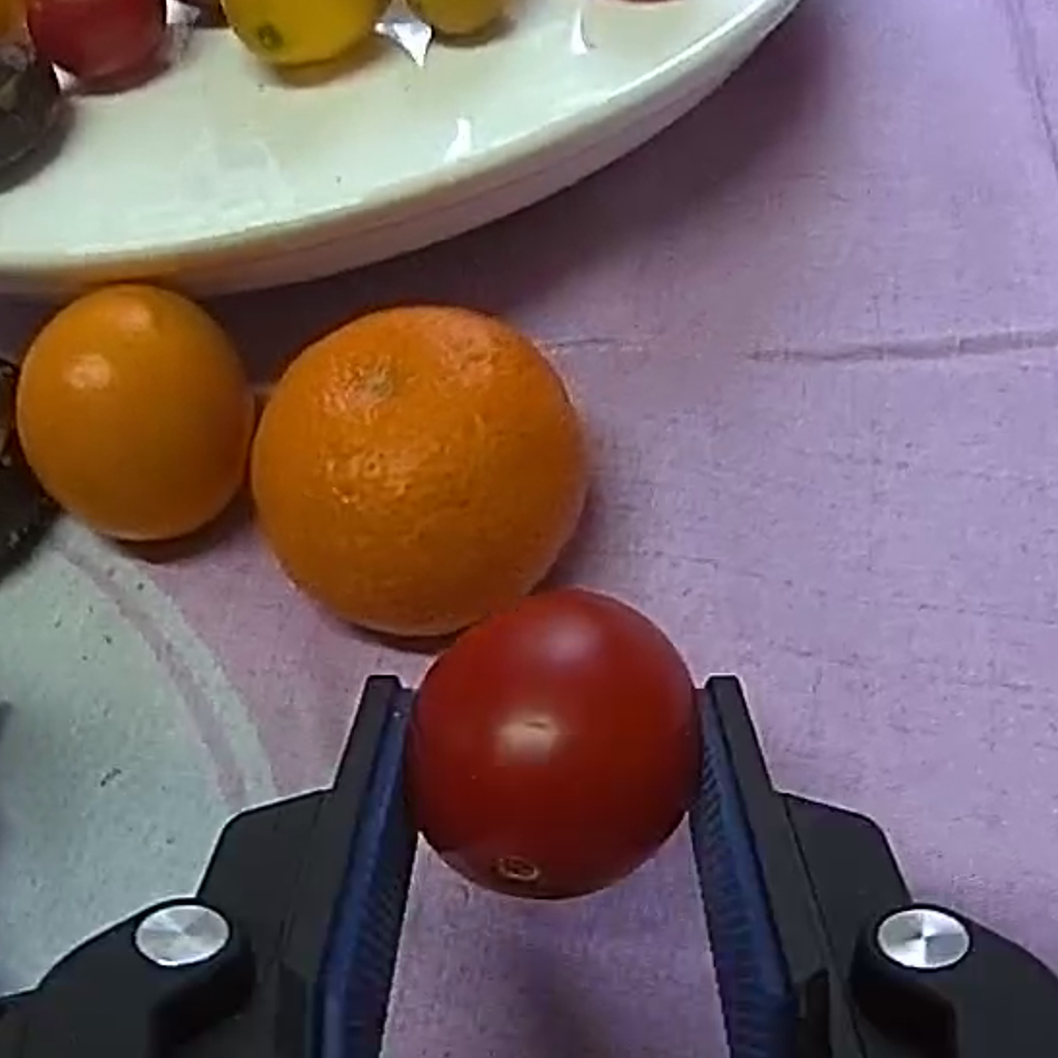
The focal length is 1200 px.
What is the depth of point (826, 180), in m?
0.218
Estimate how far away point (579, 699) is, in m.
0.109
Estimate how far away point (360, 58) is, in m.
0.252
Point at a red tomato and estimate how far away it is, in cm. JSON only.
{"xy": [550, 737], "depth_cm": 10.7}
